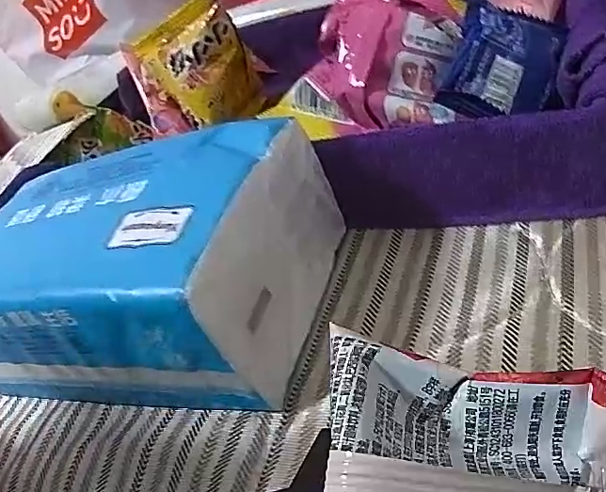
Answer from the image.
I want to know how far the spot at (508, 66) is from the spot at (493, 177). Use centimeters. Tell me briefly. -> ~5 centimetres
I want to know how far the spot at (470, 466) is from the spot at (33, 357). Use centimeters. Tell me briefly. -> ~16 centimetres
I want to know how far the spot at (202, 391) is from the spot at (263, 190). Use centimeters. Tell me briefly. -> ~6 centimetres
